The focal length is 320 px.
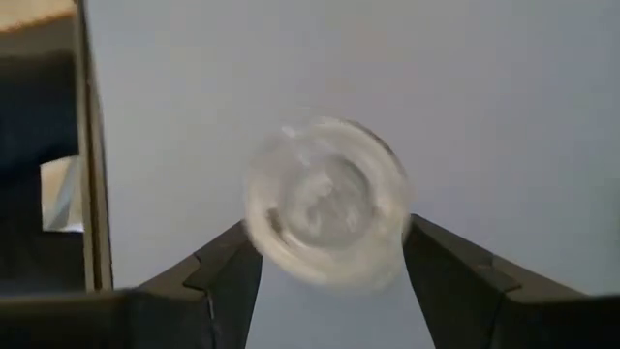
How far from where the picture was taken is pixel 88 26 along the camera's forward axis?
11.56 inches

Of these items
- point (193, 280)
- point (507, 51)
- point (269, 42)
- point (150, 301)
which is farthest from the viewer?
point (269, 42)

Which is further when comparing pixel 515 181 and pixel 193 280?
pixel 515 181

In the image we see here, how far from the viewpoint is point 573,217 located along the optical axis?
0.611ft

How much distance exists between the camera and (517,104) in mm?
206

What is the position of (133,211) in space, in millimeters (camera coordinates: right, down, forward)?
(-136, 29, 243)

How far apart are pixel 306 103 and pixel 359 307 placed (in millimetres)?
145

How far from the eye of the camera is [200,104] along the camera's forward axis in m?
0.253

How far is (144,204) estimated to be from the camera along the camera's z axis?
0.243 metres

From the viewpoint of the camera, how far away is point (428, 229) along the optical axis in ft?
0.293

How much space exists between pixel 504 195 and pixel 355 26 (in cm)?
15.9

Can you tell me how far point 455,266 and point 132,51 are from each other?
30.9 centimetres

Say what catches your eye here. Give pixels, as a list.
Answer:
- clear vase (325,203)

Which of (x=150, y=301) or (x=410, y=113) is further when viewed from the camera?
(x=410, y=113)

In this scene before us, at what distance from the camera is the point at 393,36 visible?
233 mm

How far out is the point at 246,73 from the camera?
25.1 centimetres

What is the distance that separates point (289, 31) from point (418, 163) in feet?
0.472

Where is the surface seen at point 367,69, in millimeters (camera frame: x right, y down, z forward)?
(43, -77, 232)
